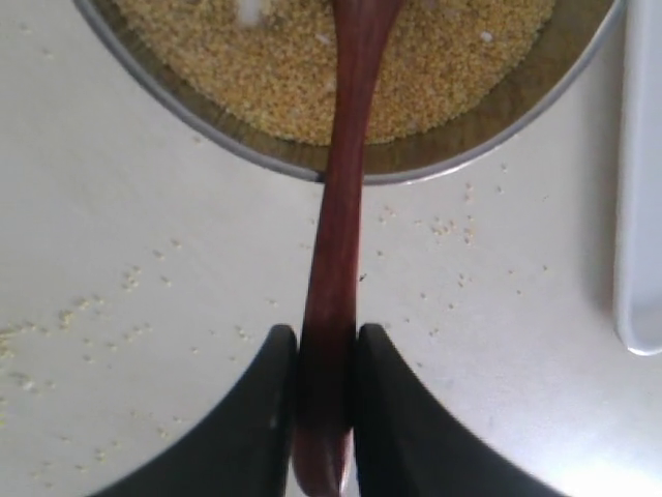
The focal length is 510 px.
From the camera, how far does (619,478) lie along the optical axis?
1.018 ft

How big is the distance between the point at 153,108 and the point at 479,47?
10.1cm

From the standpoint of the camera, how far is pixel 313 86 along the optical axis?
0.436ft

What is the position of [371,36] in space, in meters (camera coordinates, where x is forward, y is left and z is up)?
(0.115, -0.010, 0.043)

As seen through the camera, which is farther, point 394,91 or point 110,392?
point 110,392

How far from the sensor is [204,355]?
0.651 ft

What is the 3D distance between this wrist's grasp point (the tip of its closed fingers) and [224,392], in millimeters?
102

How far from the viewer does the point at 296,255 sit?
0.197 m

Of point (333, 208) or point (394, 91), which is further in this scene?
point (394, 91)

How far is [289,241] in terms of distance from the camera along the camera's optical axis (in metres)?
0.194

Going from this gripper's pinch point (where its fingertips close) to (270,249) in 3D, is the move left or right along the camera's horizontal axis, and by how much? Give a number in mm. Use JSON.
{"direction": "left", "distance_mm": 22}

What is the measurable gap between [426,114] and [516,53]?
30 mm

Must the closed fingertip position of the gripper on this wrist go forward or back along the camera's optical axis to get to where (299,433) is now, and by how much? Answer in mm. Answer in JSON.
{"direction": "back", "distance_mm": 18}

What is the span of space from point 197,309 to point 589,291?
0.612 feet

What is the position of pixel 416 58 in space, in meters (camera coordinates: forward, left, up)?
(0.137, -0.023, 0.045)

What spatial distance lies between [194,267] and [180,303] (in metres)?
0.015

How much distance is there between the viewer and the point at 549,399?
26.8cm

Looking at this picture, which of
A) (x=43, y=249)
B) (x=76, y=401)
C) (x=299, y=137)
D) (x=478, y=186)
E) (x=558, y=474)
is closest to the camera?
(x=299, y=137)

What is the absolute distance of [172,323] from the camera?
0.624ft

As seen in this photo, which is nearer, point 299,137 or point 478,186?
point 299,137

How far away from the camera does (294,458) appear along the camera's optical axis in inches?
4.03

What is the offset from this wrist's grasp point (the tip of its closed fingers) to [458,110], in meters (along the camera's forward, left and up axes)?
(0.022, -0.037, 0.064)

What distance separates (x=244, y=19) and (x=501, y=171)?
131mm

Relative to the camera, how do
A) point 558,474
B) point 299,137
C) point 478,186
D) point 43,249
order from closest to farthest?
point 299,137, point 43,249, point 478,186, point 558,474

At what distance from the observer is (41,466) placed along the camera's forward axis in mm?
193

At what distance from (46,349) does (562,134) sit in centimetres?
21.6

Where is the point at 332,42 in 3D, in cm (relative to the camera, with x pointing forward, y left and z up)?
(13.1, -0.1, 4.7)
